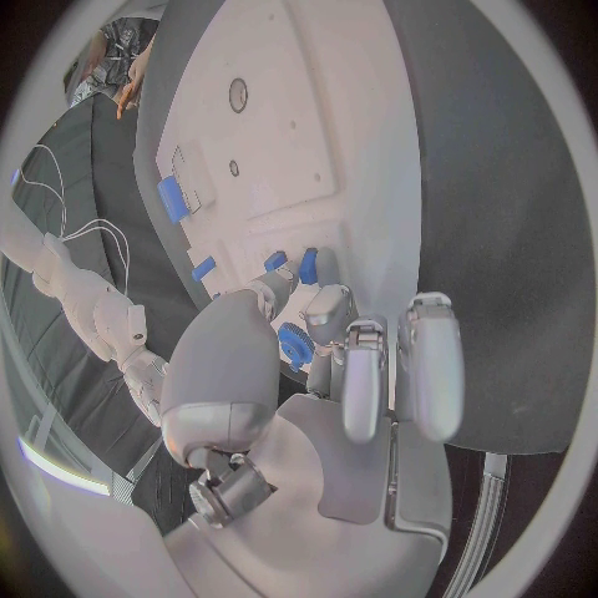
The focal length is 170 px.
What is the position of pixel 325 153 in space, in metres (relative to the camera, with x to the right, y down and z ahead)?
(0.014, -0.070, 0.084)

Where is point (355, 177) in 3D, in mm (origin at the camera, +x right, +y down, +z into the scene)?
(33, -60, 89)

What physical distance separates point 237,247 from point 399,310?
7.46 inches

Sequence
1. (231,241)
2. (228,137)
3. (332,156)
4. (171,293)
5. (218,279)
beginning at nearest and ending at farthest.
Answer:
(332,156), (228,137), (231,241), (218,279), (171,293)

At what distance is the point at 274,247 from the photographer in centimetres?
15.3

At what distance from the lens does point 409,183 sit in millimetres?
74

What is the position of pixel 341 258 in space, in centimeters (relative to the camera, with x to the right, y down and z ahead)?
(2.9, -2.5, 11.9)

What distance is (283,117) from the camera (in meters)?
0.083

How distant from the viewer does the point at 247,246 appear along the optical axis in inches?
7.18

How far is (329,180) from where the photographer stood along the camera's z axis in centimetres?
9.2

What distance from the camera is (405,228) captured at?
0.088 m

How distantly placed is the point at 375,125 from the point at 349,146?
0.061 feet

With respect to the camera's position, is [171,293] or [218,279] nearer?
[218,279]

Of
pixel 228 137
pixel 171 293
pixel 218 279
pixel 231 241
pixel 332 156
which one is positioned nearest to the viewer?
pixel 332 156

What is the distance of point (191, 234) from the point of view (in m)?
0.277

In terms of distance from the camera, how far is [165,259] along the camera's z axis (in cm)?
88.5

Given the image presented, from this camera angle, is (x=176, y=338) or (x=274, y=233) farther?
(x=176, y=338)

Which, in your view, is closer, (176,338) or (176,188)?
(176,188)

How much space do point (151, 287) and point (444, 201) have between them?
4.317 feet

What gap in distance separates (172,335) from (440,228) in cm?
142.9

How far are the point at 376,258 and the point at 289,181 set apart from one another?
75 millimetres

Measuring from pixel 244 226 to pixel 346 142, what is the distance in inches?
5.01

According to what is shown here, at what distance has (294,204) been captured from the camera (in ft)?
0.403
